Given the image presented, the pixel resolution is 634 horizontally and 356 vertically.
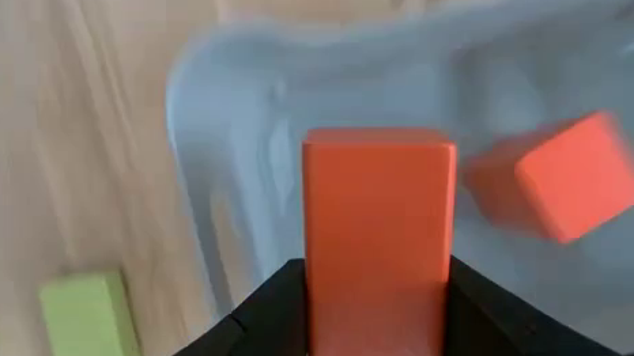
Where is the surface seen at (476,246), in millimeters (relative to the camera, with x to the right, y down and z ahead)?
(72, 31, 195)

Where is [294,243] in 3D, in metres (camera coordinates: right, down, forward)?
(-0.010, 0.030, 0.199)

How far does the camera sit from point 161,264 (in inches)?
8.00

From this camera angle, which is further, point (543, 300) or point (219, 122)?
point (543, 300)

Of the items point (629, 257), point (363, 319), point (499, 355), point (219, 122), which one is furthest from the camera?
point (629, 257)

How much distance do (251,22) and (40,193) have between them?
0.12m

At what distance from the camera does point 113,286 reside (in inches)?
7.52

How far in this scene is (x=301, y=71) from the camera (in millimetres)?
176

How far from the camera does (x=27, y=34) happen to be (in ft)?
0.67

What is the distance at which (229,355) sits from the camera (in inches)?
2.39

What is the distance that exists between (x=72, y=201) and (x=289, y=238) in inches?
3.99

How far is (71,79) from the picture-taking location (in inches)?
8.07

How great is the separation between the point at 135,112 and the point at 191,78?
9.9 cm

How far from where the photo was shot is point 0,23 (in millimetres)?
205

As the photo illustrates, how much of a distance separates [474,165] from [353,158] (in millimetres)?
105

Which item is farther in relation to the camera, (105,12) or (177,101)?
(105,12)

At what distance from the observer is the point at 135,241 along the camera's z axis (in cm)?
20.4

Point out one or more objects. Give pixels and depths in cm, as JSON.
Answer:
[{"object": "red-orange bar", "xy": [376, 227], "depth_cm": 8.5}, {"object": "red-orange cube", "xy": [558, 177], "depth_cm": 12.9}]
